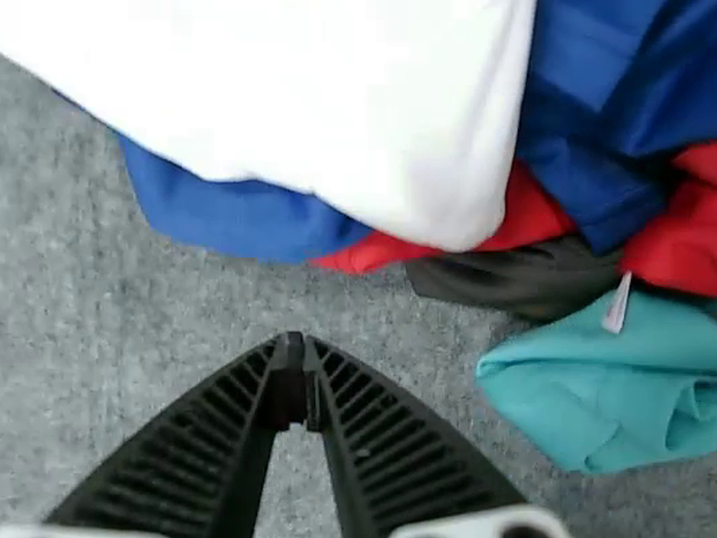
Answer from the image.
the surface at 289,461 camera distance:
24.7 cm
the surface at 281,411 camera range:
12.0 cm
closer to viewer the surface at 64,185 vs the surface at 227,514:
The surface at 227,514
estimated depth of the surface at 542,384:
21.3 cm
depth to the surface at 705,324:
18.8 cm
